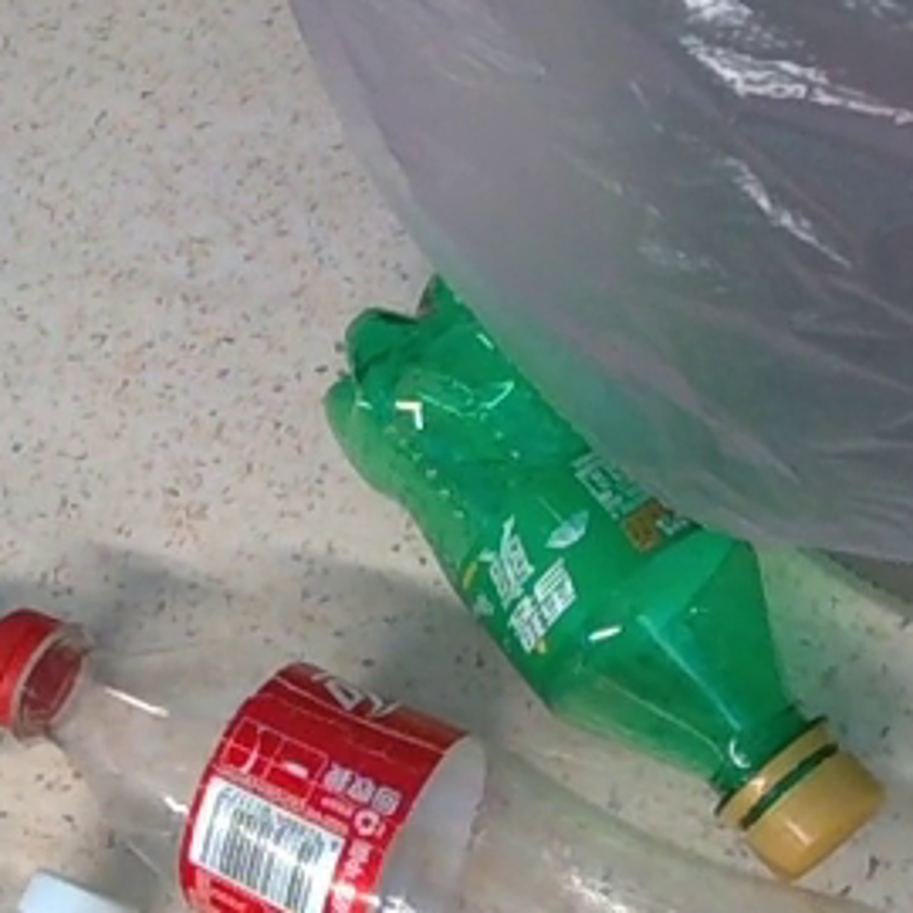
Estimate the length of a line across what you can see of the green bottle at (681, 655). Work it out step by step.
Physical span ≈ 15.5 cm
Edge pixels: (350, 368), (866, 815)
Span in the image = √((866 - 350)² + (815 - 368)²) = 683 px
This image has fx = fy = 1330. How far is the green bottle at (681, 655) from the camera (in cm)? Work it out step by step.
Depth = focal length × physical span / span in the image = 1330 × 15.5 / 683 = 30.2 cm
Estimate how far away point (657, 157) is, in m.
0.117
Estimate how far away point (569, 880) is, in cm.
30.2
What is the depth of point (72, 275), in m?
0.447
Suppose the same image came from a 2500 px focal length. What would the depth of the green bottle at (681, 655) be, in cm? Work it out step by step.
Depth = focal length × physical span / span in the image = 2500 × 15.5 / 683 = 56.7 cm
